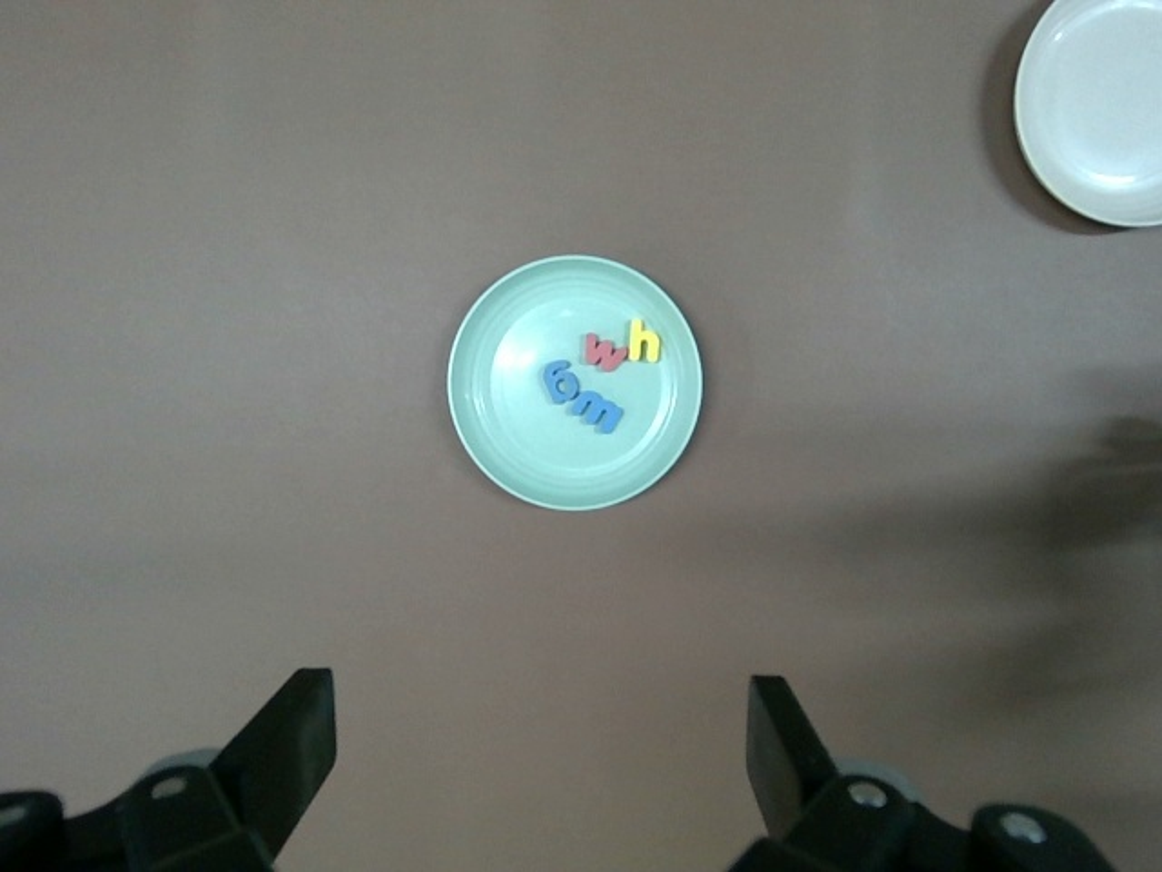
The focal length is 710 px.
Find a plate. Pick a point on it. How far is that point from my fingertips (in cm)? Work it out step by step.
Where the fingertips would meet: pixel (542, 710), depth ~ 16.4 cm
Plate: pixel (574, 426), depth ~ 57.8 cm
Ahead = object depth - fingertip depth = 57.8 - 16.4 = 41.4 cm
Right of the fingertips ~ 0.0 cm
Down from the fingertips ~ -7.7 cm
Straight-line distance = sqrt(ahead**2 + right**2 + down**2) = sqrt(41.4**2 + 0.0**2 + (-7.7)**2) = 42.1 cm
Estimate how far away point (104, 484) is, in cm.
59.1
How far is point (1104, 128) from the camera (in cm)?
54.5
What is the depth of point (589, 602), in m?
0.597
